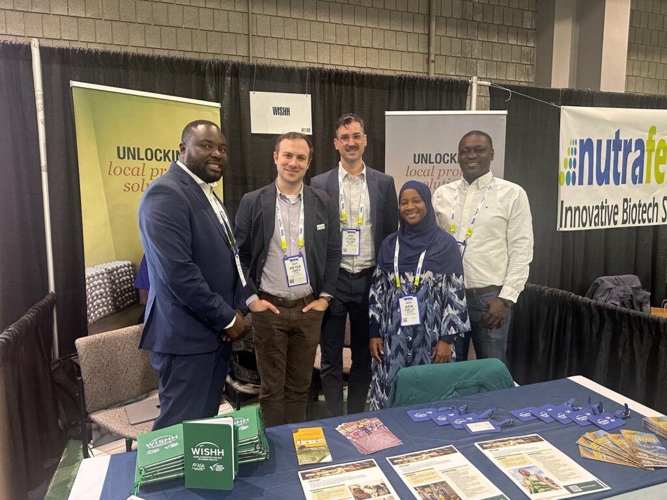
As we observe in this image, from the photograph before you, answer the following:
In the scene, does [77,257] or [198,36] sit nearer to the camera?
[77,257]

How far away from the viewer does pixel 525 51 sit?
18.7 ft

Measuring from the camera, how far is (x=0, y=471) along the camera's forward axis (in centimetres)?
203

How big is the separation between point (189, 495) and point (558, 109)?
447cm

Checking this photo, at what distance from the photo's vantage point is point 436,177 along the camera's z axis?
3625 mm

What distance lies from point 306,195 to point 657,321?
2.09 metres

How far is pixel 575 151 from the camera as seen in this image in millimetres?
4188

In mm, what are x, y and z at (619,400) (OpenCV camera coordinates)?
(1029, 541, 1691)

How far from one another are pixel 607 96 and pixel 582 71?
1.20 metres

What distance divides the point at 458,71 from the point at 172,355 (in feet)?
15.5

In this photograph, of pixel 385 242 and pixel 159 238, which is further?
pixel 385 242

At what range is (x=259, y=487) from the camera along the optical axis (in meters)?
1.22

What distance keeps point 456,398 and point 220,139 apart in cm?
142

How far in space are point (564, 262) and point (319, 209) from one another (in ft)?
11.2

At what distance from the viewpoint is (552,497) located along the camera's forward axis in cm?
117

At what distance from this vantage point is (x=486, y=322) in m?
2.49

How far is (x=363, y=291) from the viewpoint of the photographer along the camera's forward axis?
2.49 meters

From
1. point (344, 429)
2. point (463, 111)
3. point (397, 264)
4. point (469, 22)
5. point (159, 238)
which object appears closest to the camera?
point (344, 429)

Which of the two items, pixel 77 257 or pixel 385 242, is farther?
pixel 77 257

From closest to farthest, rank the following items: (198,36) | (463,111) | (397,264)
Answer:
(397,264), (463,111), (198,36)

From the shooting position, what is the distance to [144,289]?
2891 mm

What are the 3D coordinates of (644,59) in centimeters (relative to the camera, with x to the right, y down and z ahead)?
(414, -253, 625)

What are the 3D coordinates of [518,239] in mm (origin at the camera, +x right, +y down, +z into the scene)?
(977, -53, 2484)
